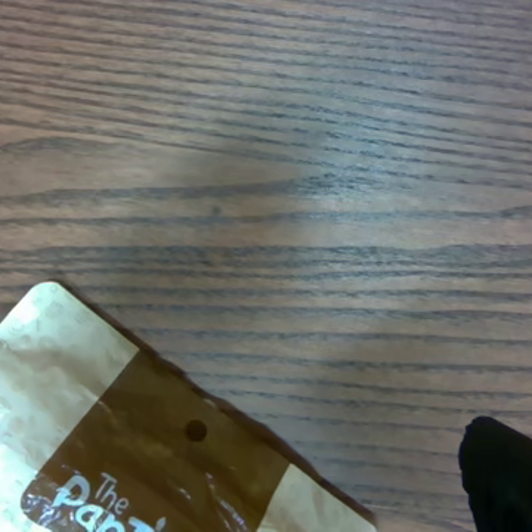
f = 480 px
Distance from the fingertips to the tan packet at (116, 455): 8.0cm.
